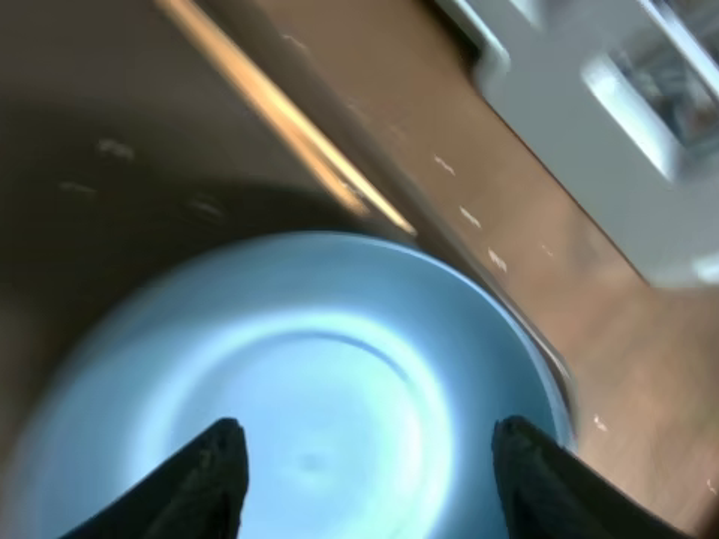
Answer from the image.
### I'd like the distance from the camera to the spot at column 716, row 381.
The spot at column 716, row 381 sits 286 mm from the camera.

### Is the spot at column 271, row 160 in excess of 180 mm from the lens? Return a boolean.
True

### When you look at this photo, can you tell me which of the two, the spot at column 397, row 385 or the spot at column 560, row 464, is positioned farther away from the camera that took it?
Of the spot at column 397, row 385 and the spot at column 560, row 464, the more remote from the camera is the spot at column 397, row 385.

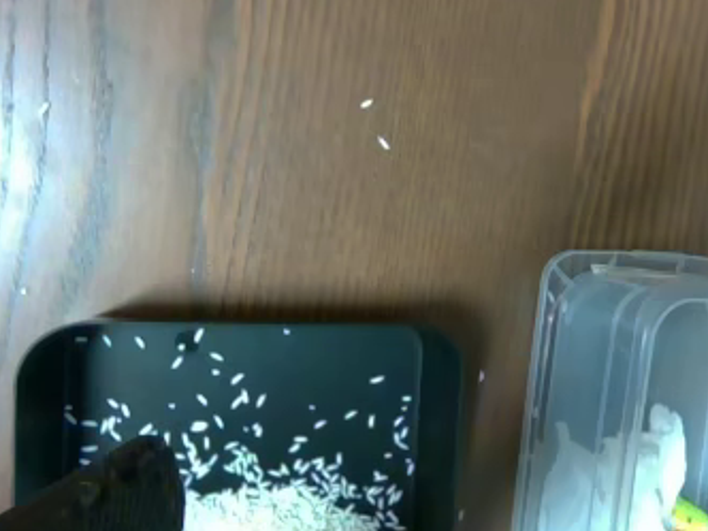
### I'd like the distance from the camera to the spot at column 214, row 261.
The spot at column 214, row 261 sits 350 mm from the camera.

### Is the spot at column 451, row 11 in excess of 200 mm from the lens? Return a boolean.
True

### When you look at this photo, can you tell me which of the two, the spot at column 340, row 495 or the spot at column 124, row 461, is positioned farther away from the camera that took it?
Of the spot at column 340, row 495 and the spot at column 124, row 461, the more remote from the camera is the spot at column 340, row 495.

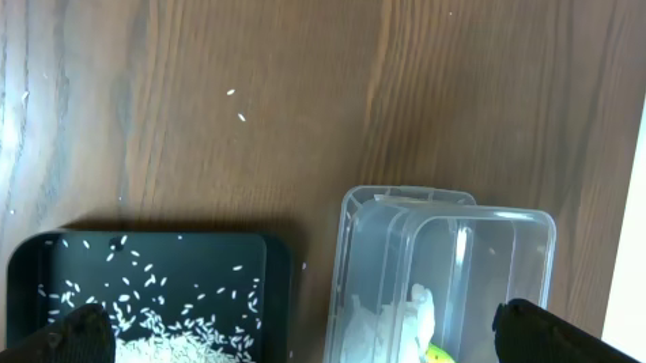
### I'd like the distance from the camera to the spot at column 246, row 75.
The spot at column 246, row 75 sits 347 mm from the camera.

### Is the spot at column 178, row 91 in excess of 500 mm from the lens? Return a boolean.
False

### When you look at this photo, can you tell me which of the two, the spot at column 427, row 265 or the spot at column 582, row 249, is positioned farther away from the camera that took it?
Of the spot at column 427, row 265 and the spot at column 582, row 249, the more remote from the camera is the spot at column 582, row 249.

